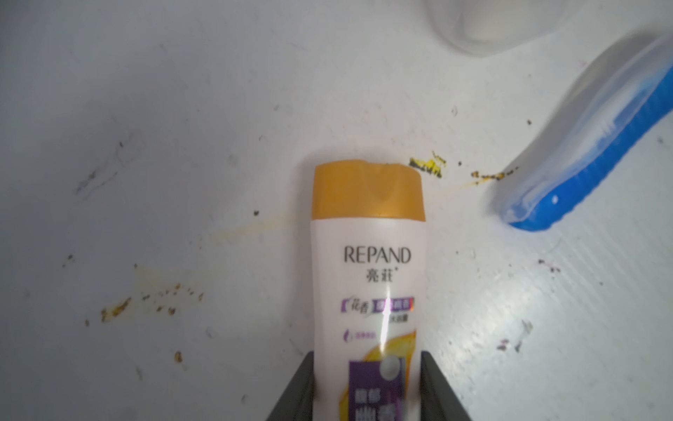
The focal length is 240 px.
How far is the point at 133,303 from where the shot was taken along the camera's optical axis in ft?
0.337

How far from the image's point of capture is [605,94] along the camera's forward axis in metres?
0.099

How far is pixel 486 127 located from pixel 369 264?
0.249 ft

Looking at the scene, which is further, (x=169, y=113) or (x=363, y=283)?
(x=169, y=113)

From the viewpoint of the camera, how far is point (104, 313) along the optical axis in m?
0.103

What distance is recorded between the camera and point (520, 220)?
95mm

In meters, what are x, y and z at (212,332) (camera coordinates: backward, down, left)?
(-0.101, 0.043, 0.062)

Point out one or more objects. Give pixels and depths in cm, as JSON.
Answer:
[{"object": "gold cap", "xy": [368, 192], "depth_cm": 7.8}]

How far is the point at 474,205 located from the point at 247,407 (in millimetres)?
124

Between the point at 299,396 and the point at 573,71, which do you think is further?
the point at 573,71

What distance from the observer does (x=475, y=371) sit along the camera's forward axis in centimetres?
9.7

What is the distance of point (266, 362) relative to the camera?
99 mm

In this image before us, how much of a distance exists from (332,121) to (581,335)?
133 millimetres

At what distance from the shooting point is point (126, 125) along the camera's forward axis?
0.107 meters

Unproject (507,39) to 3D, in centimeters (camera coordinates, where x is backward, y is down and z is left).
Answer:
(-9.9, -7.3, -6.2)

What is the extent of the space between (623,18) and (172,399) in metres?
0.244

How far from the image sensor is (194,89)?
10.6 centimetres

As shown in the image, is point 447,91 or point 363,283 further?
point 447,91
